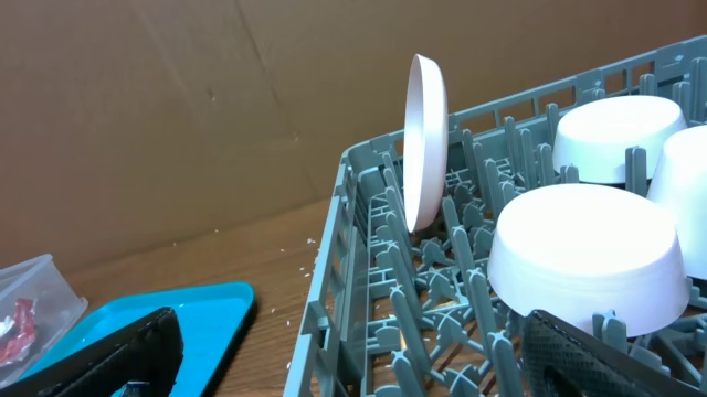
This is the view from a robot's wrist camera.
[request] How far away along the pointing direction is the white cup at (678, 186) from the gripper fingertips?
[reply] 140 mm
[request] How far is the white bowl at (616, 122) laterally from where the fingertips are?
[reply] 248 mm right
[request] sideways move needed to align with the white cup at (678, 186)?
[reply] 210 mm right
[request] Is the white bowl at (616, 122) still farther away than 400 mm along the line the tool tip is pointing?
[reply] no
